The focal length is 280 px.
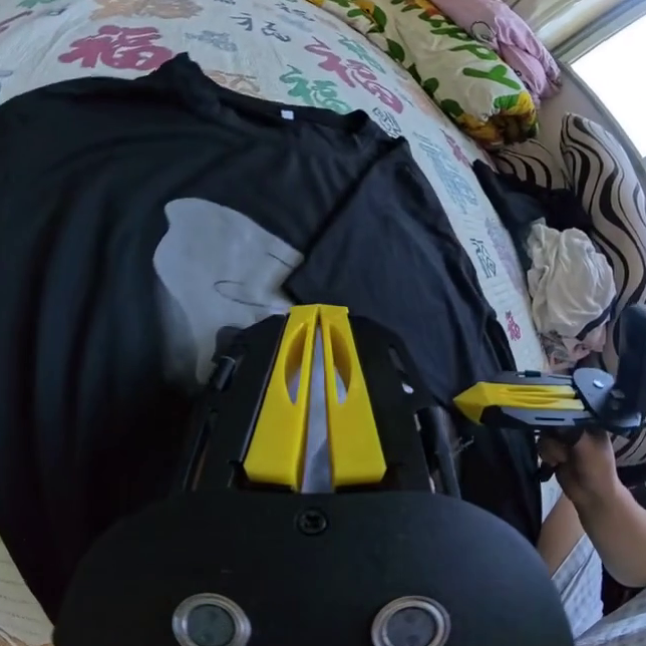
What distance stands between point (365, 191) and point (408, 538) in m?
0.251

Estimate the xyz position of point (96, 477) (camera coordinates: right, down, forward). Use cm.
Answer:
(-10.3, 7.4, 9.4)

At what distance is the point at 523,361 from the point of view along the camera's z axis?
0.371 m

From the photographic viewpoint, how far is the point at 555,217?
540 mm

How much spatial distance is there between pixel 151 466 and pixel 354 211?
0.225 meters

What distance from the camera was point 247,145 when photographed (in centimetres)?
19.0

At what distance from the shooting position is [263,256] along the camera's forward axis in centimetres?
17.8

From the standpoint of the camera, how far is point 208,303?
151mm

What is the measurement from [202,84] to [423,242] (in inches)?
10.02

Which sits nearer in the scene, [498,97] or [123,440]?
[123,440]

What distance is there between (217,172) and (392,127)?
33.2cm

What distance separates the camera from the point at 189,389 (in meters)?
0.133

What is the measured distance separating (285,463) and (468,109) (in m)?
0.981

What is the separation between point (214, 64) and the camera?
8.38 inches

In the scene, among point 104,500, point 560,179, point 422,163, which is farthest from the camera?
point 560,179

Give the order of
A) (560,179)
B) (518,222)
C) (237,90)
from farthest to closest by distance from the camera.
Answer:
1. (560,179)
2. (518,222)
3. (237,90)

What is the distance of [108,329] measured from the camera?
116 millimetres

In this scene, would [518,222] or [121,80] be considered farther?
[518,222]

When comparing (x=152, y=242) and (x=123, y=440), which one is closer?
(x=123, y=440)

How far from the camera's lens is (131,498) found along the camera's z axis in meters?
0.100

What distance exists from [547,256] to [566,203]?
26.9cm

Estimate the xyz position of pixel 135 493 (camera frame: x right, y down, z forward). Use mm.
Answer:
(-87, 82, 102)

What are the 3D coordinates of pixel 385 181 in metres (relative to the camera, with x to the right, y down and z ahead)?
(0.064, -0.143, 0.258)
